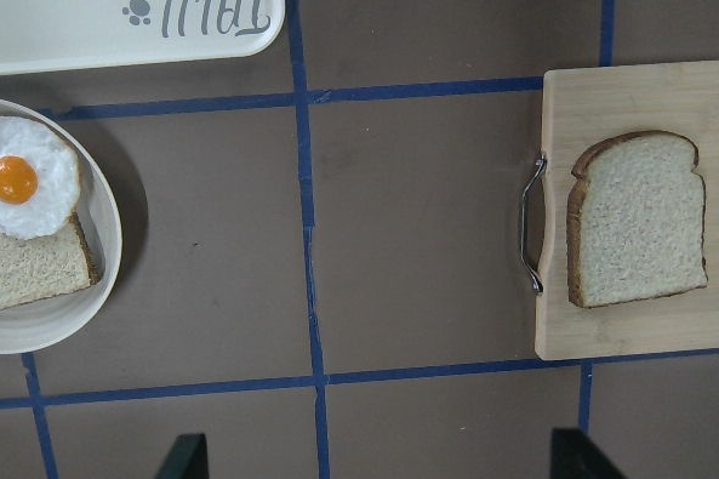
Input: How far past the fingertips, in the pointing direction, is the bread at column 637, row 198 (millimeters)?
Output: 284
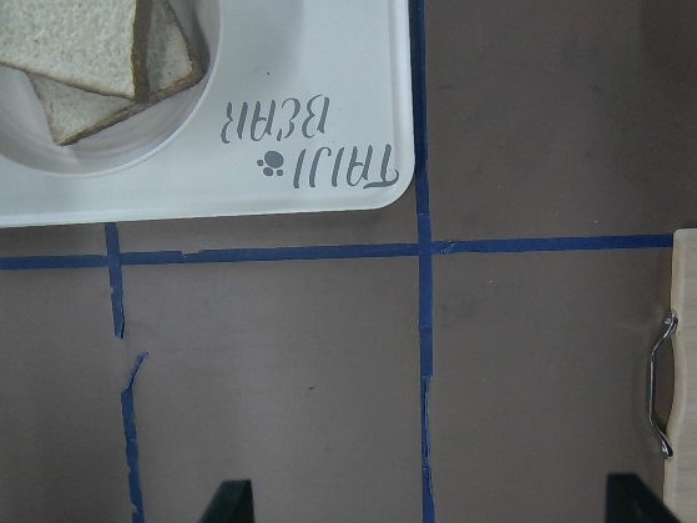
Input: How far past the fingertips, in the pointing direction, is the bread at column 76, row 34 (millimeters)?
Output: 232
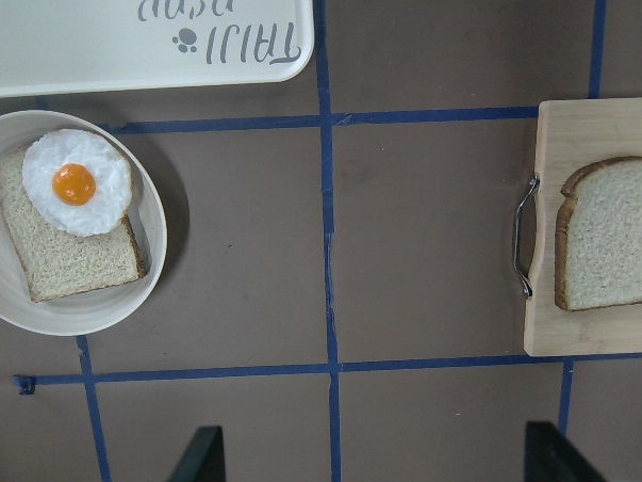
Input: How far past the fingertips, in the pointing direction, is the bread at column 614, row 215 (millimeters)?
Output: 284
